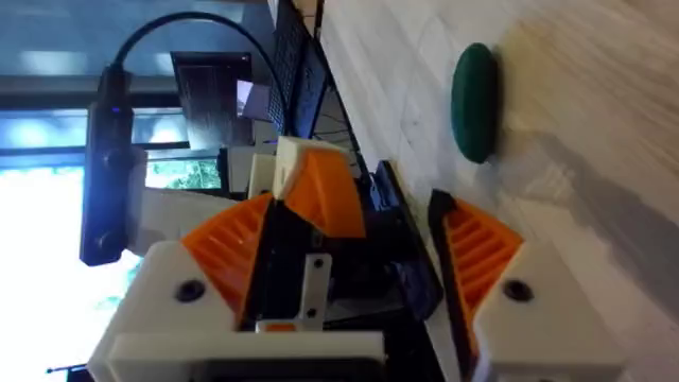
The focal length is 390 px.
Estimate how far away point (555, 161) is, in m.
0.247
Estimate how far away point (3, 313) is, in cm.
279.1
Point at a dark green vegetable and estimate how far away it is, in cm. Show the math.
Pixel: (474, 101)
Endpoints: (476, 42), (476, 162)
Apparent size = 162 - 42 = 120 px
Actual size: about 9.0 cm
Distance = focal length * actual size / apparent size = 390 * 9.0 / 120 = 29.2 cm
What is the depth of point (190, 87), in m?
1.887
